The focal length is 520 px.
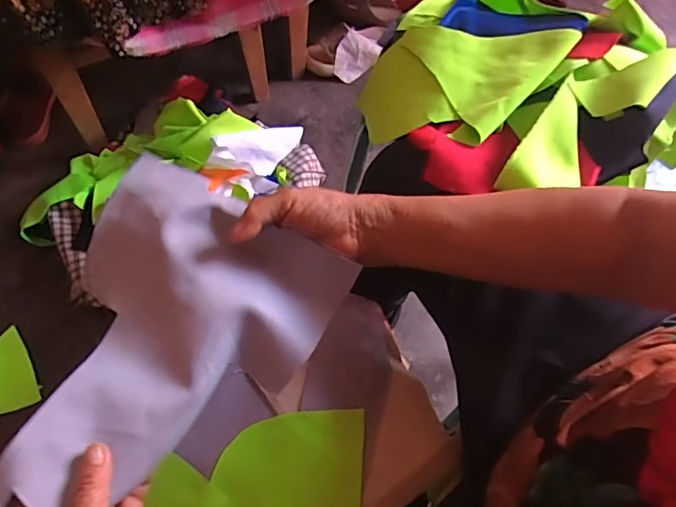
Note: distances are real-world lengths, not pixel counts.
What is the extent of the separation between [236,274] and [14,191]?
87.1 centimetres

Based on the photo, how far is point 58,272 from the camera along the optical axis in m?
0.93

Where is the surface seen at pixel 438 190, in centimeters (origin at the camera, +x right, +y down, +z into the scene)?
(9.5, -5.9, 48.7)

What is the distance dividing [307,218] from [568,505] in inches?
10.20

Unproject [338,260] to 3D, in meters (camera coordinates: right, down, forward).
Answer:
(0.001, 0.006, 0.420)

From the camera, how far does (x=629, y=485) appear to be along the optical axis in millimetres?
305

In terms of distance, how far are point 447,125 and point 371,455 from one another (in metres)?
0.34

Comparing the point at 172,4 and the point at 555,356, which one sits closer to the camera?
the point at 555,356

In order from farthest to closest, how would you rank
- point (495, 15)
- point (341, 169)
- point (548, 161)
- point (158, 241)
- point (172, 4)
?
1. point (341, 169)
2. point (172, 4)
3. point (495, 15)
4. point (548, 161)
5. point (158, 241)

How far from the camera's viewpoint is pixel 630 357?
0.41 metres

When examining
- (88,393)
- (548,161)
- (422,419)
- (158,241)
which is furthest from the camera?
(422,419)

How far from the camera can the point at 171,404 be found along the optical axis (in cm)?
37.2

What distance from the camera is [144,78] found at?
1.17 m

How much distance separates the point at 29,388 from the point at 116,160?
44.3 cm

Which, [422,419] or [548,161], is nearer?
[548,161]

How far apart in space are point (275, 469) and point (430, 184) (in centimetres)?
30.6

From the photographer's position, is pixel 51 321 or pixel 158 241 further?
pixel 51 321

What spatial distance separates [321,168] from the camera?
1.07 meters

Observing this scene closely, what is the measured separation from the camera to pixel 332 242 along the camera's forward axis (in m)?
0.41

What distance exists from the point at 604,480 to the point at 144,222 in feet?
1.23

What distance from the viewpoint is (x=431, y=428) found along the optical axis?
1.714 feet

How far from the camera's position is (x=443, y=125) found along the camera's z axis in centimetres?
52.5

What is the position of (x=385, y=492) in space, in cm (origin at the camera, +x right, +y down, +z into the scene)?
(4.5, 22.8, 49.5)
